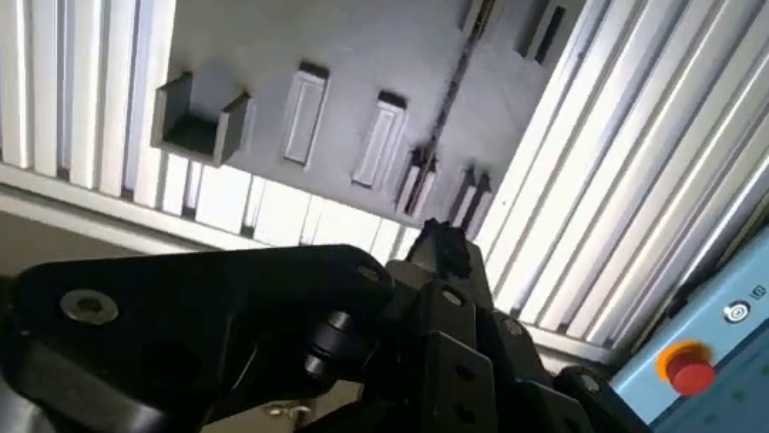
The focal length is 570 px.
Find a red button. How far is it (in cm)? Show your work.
Location: (691, 373)
Endpoints: (673, 357), (705, 389)
Size in pixels = sqrt((705 - 673)^2 + (389 - 357)^2) = 45 px
Real size: about 3.0 cm
Depth = focal length * real size / size in pixels = 570 * 3.0 / 45 = 38.0 cm
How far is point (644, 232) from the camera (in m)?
0.38
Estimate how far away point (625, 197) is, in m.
0.37
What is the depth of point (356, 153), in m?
0.34
